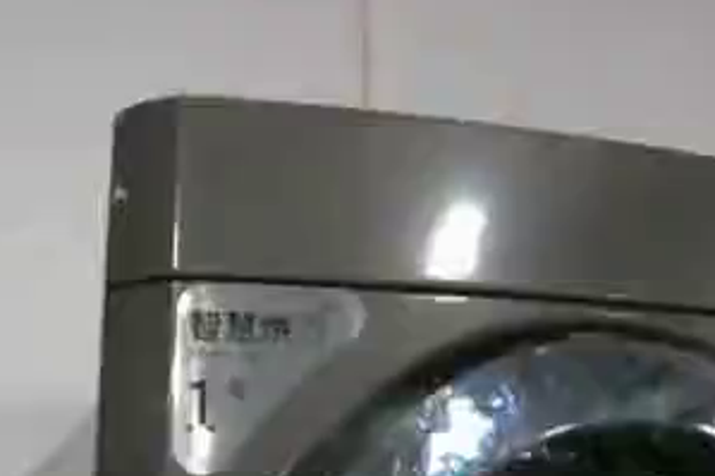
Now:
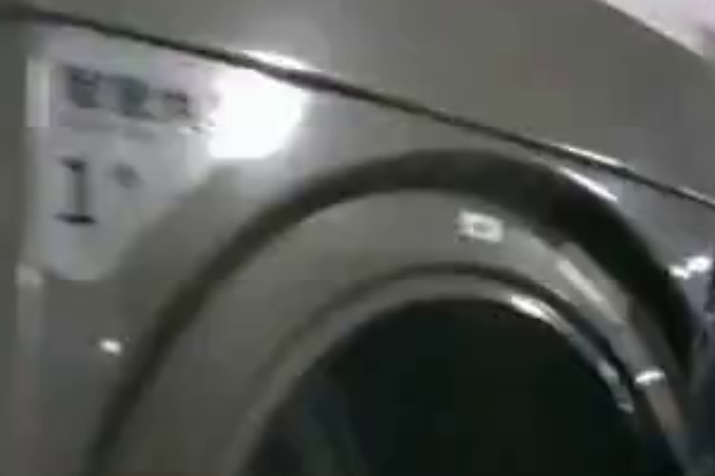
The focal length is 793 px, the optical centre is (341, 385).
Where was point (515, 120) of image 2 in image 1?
[600, 284]
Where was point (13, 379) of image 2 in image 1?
out of view
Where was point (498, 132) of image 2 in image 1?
[583, 298]
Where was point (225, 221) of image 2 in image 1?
[321, 413]
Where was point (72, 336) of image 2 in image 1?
out of view
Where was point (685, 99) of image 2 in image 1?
out of view
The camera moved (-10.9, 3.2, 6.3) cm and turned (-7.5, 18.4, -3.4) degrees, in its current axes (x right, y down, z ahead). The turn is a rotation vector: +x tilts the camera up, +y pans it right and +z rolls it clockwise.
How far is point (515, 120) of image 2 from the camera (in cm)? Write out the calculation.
In image 1: (600, 284)
Lens distortion: small
Corrected for the turn = (600, 284) rotated by (7.5, -18.4, 3.4) degrees = (348, 191)
Parallax in x = 348 − 515 = -167 px
Pixels from centre = 348 − 341 = 7 px
Depth = (focal length × move right − pixels from centre × move ahead) ÷ parallax = (793 × (-10.9) − 7 × 6.3) ÷ (-167) = (-8643.7 − 44.1) ÷ (-167) = -8687.8 ÷ (-167) = 52.0 cm
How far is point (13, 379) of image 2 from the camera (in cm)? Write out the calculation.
In image 1: out of view, so can't triangulate
Estimated depth ≈ 34.9 cm
